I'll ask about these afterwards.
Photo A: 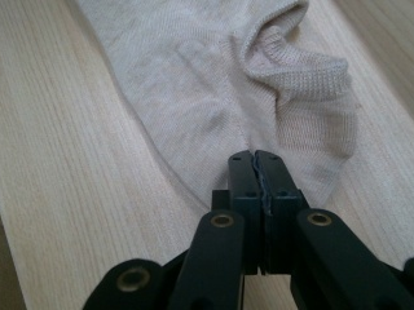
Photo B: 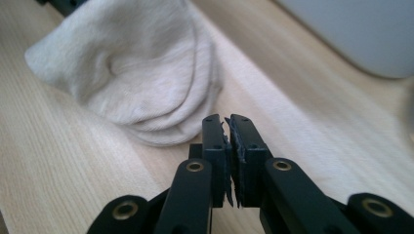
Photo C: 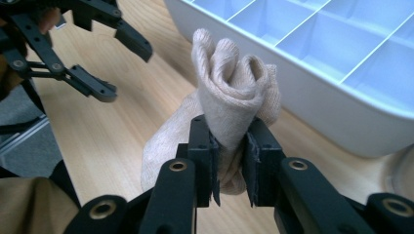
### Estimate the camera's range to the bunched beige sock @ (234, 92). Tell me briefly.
It's 2.9 inches away.

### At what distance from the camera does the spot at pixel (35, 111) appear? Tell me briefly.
The camera is 53.8 inches from the spot at pixel (35, 111).

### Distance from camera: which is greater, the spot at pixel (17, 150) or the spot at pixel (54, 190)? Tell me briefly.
The spot at pixel (17, 150), it's more distant.

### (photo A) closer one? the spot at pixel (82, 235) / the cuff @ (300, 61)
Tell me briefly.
The cuff @ (300, 61) is nearer.

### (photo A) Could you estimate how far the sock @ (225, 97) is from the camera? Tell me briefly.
It's roughly 4.3 inches from the lens.

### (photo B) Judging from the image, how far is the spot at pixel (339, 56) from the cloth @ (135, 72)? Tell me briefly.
Close to 5.0 inches.

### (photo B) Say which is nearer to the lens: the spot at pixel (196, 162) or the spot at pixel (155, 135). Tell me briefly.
The spot at pixel (196, 162), I think.

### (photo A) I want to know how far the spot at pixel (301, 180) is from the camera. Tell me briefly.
3.9 inches or so.

